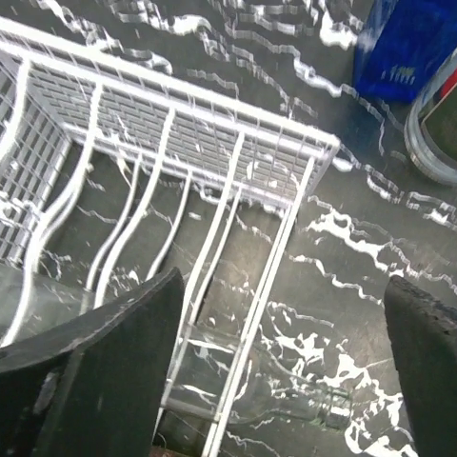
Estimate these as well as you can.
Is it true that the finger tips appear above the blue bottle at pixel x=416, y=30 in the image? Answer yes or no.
No.
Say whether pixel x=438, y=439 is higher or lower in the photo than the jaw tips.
Pixel x=438, y=439 is lower in the photo.
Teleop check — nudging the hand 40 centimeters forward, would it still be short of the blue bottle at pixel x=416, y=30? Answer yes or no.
no
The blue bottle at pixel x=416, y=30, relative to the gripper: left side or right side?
The answer is right.
